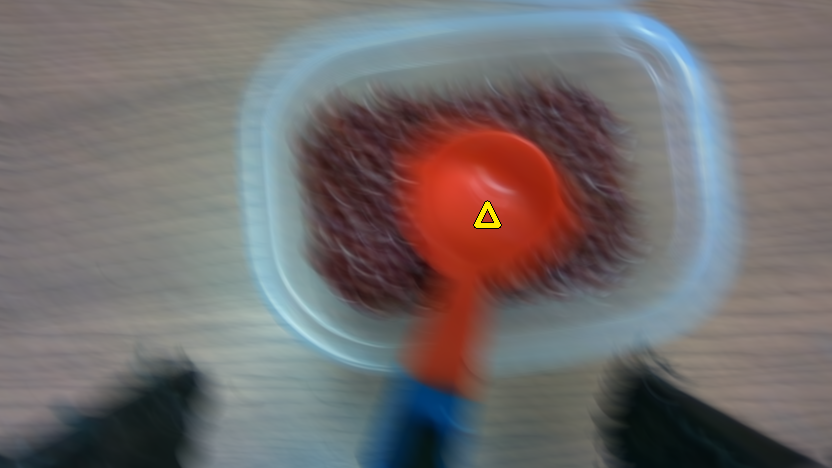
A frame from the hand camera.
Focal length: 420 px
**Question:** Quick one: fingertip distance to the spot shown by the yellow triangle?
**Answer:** approximately 96mm

